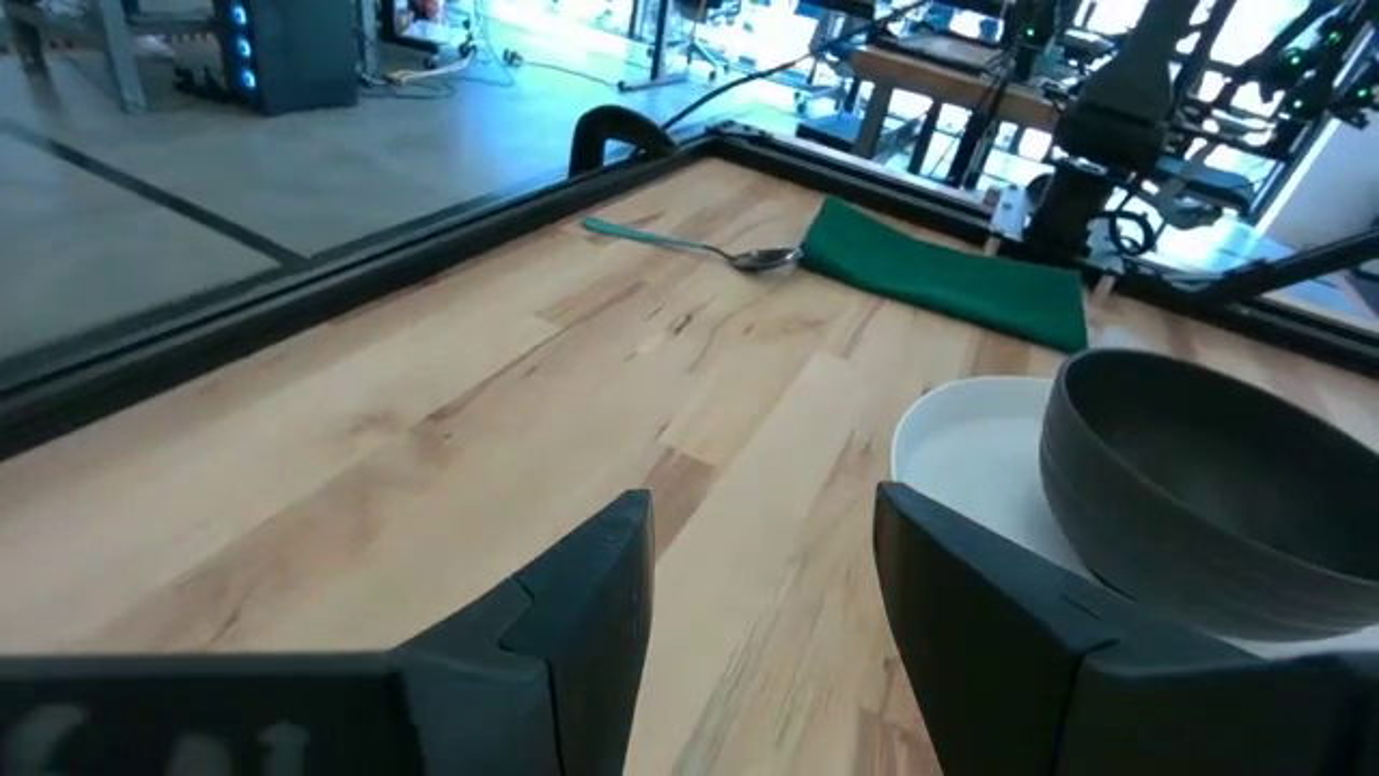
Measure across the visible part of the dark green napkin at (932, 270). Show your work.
Real size: about 22.8 cm
Edges: (808, 233), (1083, 315)
Size in the image = sqrt((1083 - 808)^2 + (315 - 233)^2) = 287 px
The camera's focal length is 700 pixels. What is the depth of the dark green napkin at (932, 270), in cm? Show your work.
Distance from the camera = focal length * real size / size in the image = 700 * 22.8 / 287 = 55.6 cm
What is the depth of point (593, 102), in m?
4.22
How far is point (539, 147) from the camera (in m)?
3.39
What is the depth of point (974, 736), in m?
0.08
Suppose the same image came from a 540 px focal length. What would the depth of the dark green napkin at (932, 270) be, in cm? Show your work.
Distance from the camera = focal length * real size / size in the image = 540 * 22.8 / 287 = 42.9 cm
